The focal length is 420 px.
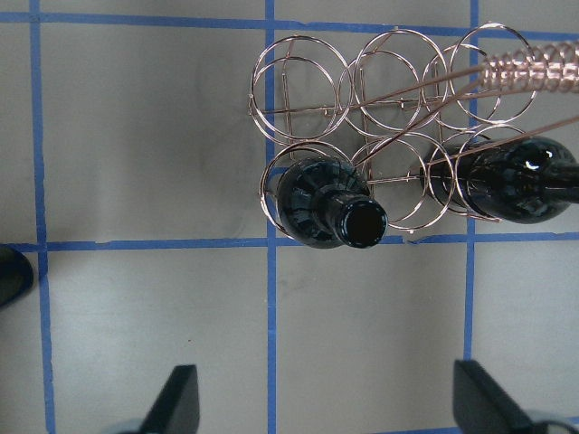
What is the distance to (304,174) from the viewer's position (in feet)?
0.99

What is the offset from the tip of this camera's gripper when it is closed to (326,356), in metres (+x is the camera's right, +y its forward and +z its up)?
(0.026, 0.331, -0.107)

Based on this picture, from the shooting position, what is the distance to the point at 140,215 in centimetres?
45.5

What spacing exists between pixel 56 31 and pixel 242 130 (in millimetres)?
216

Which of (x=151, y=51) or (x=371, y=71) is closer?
(x=151, y=51)

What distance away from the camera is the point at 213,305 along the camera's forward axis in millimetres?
471

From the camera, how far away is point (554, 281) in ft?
1.70

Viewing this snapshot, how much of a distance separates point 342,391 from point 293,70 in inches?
14.78

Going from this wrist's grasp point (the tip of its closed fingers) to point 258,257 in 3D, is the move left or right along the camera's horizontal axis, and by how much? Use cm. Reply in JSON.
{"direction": "left", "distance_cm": 5.2}

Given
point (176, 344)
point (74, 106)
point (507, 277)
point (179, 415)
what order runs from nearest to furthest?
point (179, 415) < point (74, 106) < point (176, 344) < point (507, 277)

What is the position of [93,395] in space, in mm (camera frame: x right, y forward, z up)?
(-223, 463, -202)

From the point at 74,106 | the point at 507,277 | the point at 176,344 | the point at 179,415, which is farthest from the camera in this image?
the point at 507,277

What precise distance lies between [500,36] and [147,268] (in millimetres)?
485

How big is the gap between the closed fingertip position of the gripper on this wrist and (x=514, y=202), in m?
0.24

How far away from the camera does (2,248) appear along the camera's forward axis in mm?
433

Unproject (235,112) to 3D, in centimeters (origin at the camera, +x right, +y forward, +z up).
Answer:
(-6.5, 45.9, 11.2)

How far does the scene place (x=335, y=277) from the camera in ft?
1.59

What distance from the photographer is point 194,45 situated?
44.8 centimetres

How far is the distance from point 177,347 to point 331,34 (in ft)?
1.28

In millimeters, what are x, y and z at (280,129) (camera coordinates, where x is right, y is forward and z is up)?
(-16, 466, 94)

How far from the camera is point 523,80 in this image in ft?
0.52

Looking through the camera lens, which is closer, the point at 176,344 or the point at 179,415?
the point at 179,415

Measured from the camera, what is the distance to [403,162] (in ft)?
1.58

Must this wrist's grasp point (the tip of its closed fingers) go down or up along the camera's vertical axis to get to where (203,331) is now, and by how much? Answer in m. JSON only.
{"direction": "down", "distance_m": 0.072}

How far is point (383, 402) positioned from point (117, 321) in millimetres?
324

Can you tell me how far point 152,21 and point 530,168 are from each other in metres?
0.39

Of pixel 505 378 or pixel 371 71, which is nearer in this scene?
pixel 371 71
